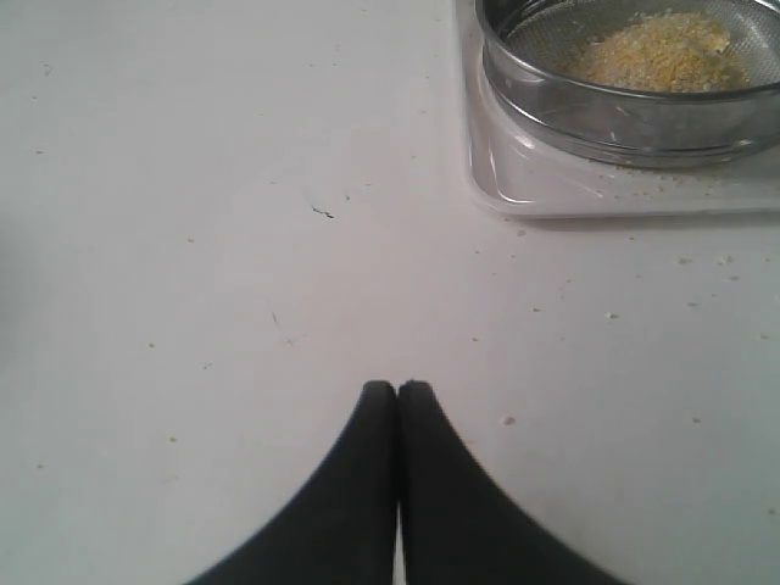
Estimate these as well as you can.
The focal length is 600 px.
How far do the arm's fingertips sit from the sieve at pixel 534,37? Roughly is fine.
14 in
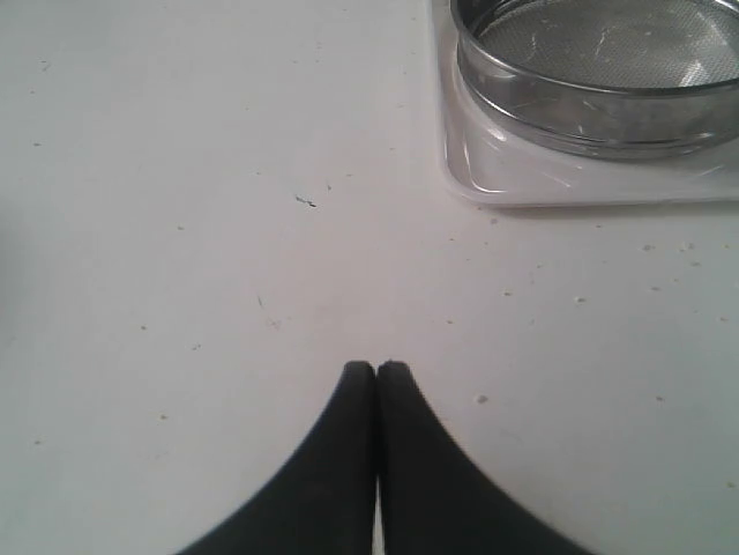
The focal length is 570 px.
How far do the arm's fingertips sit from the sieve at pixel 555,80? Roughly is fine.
9 in
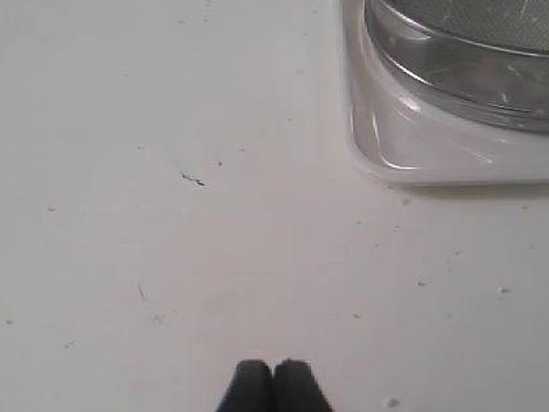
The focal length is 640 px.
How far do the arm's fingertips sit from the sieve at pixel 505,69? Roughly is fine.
9 in
